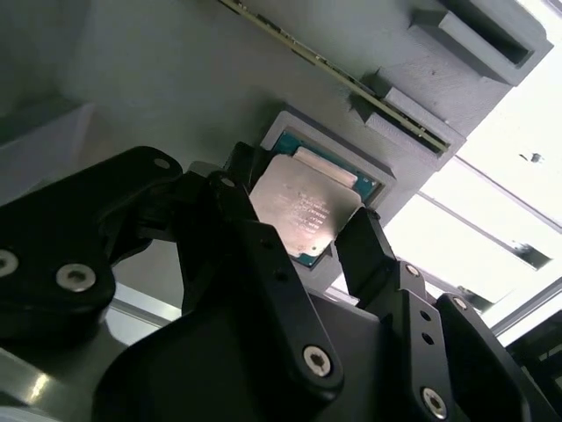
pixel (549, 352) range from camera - 1.15 m
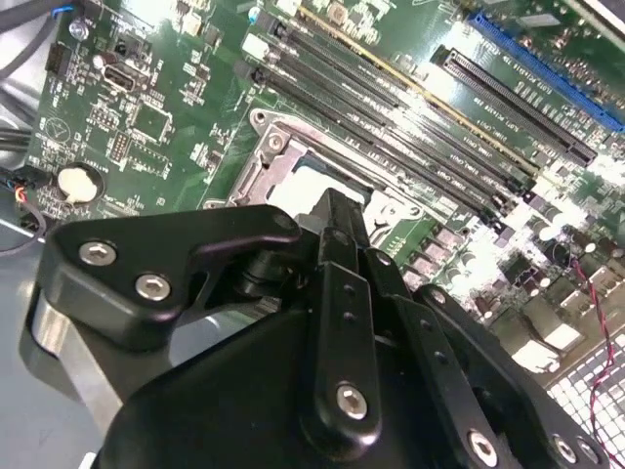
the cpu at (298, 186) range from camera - 0.20 m
